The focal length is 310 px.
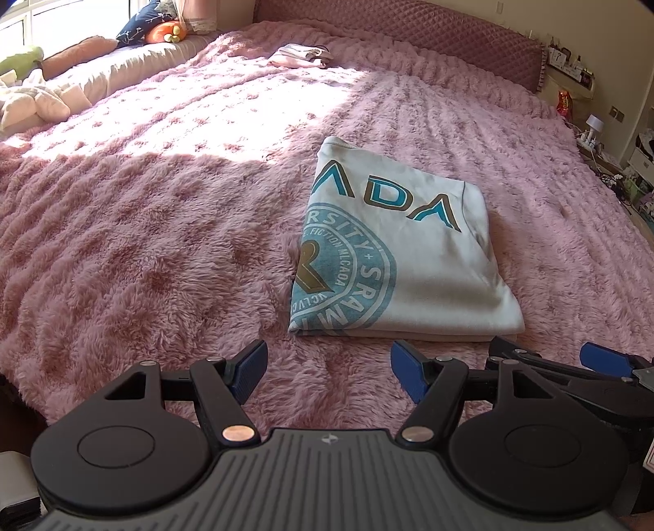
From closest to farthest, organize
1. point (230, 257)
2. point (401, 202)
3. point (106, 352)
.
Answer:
point (106, 352) → point (230, 257) → point (401, 202)

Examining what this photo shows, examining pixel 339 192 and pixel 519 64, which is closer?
pixel 339 192

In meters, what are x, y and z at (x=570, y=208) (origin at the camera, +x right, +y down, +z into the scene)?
(0.572, -0.149, 0.539)

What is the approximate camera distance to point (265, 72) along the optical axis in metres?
0.962

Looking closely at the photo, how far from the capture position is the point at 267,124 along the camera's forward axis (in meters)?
0.583

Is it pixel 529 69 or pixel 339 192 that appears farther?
pixel 529 69

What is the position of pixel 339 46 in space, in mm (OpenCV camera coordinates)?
(63, -1289, 1389)

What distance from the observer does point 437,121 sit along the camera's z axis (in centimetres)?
79.5

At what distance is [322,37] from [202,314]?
1852 millimetres

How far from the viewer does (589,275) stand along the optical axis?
1.239ft

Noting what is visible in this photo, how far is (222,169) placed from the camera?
0.455 meters

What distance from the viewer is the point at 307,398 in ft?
0.790

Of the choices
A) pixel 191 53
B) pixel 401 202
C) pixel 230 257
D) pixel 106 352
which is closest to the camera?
pixel 106 352

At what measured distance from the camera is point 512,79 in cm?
143.4

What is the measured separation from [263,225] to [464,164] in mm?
465

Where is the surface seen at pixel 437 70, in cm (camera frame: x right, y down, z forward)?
(60.0, -110.2, 131.7)

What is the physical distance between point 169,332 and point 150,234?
15.7 cm

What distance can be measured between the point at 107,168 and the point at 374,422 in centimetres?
57.7

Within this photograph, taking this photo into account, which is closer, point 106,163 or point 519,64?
point 106,163

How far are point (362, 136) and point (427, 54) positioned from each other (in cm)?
141.7

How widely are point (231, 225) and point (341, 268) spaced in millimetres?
152

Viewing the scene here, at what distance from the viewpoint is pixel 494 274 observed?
32.5cm

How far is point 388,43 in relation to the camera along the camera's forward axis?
147.4 centimetres
